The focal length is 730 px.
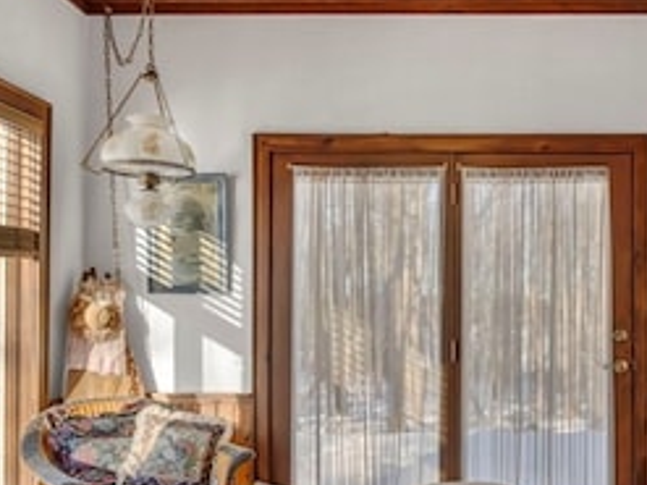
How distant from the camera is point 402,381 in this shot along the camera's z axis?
12.7 feet

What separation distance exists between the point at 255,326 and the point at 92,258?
0.95 meters

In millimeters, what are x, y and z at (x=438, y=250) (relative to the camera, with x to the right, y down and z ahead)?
(640, 49, 3935)

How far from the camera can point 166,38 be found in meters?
4.37

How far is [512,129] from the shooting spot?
396cm

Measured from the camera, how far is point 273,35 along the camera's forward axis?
168 inches

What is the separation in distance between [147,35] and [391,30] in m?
1.29

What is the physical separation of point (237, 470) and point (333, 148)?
1.79 m

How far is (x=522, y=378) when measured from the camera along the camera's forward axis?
12.3 ft

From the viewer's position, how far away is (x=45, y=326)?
3804mm

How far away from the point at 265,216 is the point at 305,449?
1283 millimetres

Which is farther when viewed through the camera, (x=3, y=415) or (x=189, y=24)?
(x=189, y=24)

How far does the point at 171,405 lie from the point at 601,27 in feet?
10.1

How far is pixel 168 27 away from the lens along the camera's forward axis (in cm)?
437

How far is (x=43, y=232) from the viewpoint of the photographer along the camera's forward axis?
3.87m

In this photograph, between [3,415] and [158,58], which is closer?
[3,415]

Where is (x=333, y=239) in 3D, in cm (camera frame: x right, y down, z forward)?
(8, 0, 406)

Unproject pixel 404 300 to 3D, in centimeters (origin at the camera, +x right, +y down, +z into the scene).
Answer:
(46, 32, 394)

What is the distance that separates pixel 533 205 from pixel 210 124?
1790 mm

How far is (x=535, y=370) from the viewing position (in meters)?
3.74
